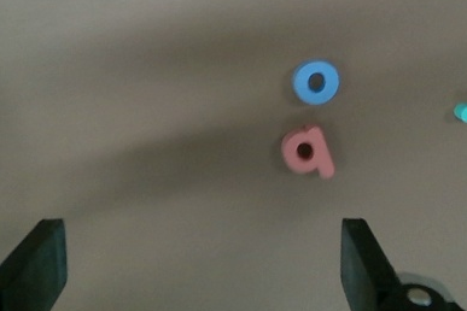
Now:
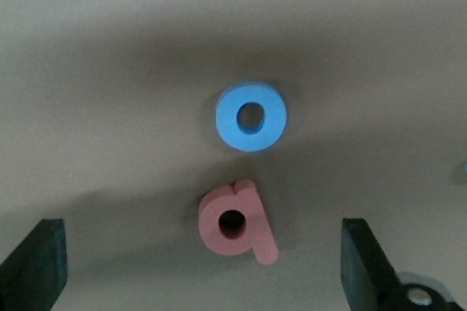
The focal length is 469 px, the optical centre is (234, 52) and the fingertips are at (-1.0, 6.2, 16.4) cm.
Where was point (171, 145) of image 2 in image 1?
[263, 102]
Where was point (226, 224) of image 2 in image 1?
[301, 152]
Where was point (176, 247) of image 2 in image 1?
[268, 168]
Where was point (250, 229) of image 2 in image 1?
[316, 155]
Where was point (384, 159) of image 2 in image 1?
[401, 107]
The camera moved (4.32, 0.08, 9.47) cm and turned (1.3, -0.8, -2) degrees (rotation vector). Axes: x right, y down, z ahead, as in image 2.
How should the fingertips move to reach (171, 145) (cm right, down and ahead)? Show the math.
In image 1: (263, 102)
Lens distortion: small
Corrected for the turn = (263, 102) rotated by (-1.3, 0.8, 2) degrees = (268, 114)
Shift in x = 268 - 171 = 97 px
Pixels from centre = 268 - 234 = 34 px
Depth = (focal length · move right - pixels from centre · move ahead) / shift = (469 · 4.32 - 34 · 9.47) / 97 = (2026.08 - 321.98) / 97 = 1704.1 / 97 = 17.6 cm
Right of the camera = (x - centre x) · depth / focal length = (171 - 234) · 17.6 / 469 = -2.4 cm
Down from the camera = (y - centre y) · depth / focal length = (145 - 52) · 17.6 / 469 = 3.5 cm
Offset = (right, down, depth) - fingertips = (-2.4, 3.5, 17.6) - (-1.0, 6.2, 16.4) = (-1.4, -2.7, 1.2) cm
Between the fingers? no
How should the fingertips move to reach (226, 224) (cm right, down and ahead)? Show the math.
In image 1: (301, 152)
Lens distortion: small
Corrected for the turn = (301, 152) rotated by (-1.3, 0.8, 2) degrees = (304, 166)
Shift in x = 304 - 226 = 78 px
Pixels from centre = 304 - 234 = 70 px
Depth = (focal length · move right - pixels from centre · move ahead) / shift = (469 · 4.32 - 70 · 9.47) / 78 = (2026.08 - 662.9) / 78 = 1363.18 / 78 = 17.5 cm
Right of the camera = (x - centre x) · depth / focal length = (226 - 234) · 17.5 / 469 = -0.3 cm
Down from the camera = (y - centre y) · depth / focal length = (224 - 52) · 17.5 / 469 = 6.4 cm
Offset = (right, down, depth) - fingertips = (-0.3, 6.4, 17.5) - (-1.0, 6.2, 16.4) = (0.7, 0.2, 1.1) cm
Between the fingers? maybe
